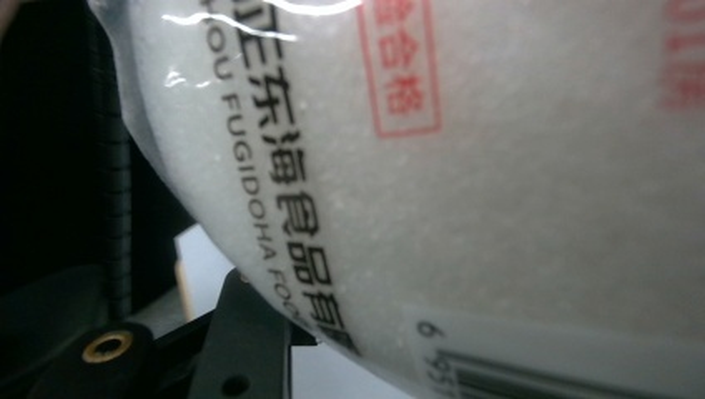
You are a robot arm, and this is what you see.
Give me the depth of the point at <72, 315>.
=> 20.4 cm.
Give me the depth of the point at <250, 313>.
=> 7.8 cm.
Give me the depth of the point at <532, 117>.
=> 4.2 cm.
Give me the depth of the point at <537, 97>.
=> 4.2 cm.
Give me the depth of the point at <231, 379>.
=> 6.3 cm.
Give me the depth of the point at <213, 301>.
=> 28.7 cm.
